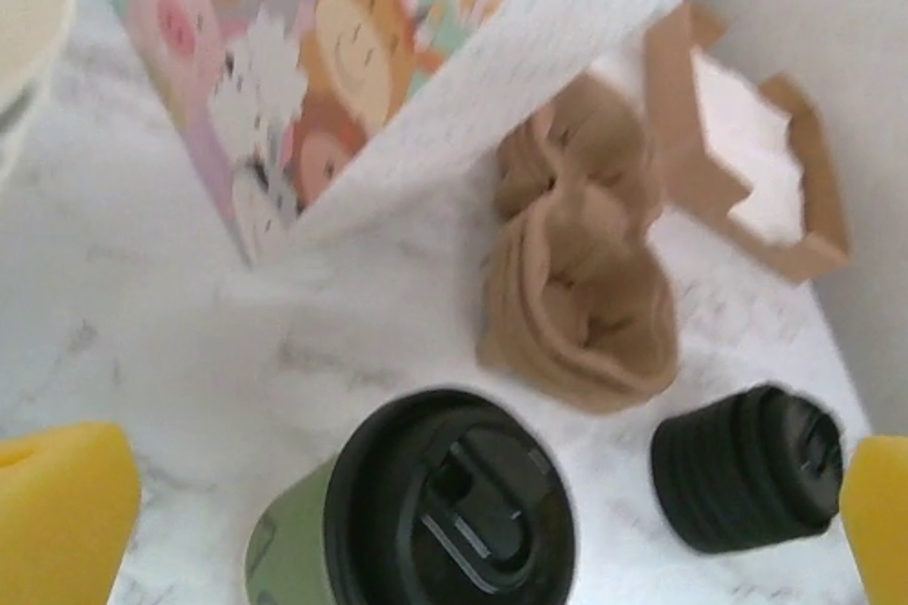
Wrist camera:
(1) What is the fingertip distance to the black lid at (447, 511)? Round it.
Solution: 0.11 metres
